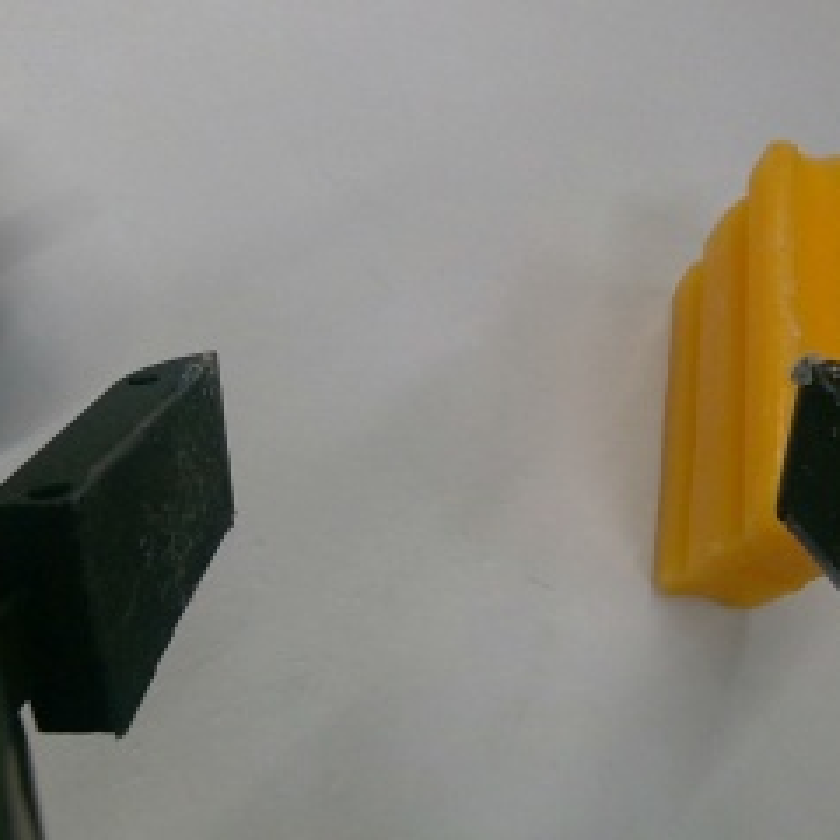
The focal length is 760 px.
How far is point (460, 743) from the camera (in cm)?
18.8
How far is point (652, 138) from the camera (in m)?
0.293
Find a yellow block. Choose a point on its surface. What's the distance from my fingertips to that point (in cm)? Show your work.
Where the fingertips would meet: at (492, 387), depth ≈ 10.8 cm
Yellow block: at (782, 288), depth ≈ 18.0 cm
Ahead = object depth − fingertip depth = 18.0 − 10.8 = 7.2 cm
Right of the fingertips ≈ 7.2 cm
Down from the fingertips ≈ -2.7 cm
Total distance = √(ahead² + right² + down²) = √(7.2² + 7.2² + (-2.7)²) = 10.5 cm
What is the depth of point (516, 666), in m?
0.198
